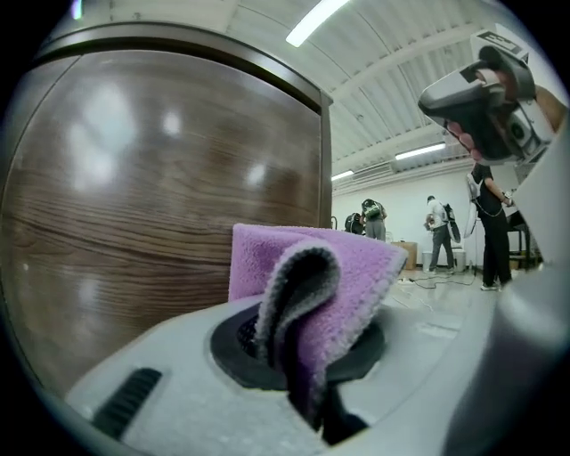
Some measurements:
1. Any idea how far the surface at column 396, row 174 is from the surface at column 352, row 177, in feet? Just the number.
4.8
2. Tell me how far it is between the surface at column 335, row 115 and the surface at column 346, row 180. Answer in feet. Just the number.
9.0
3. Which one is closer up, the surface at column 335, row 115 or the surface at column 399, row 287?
surface at column 399, row 287
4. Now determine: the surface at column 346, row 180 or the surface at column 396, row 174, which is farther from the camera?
surface at column 346, row 180
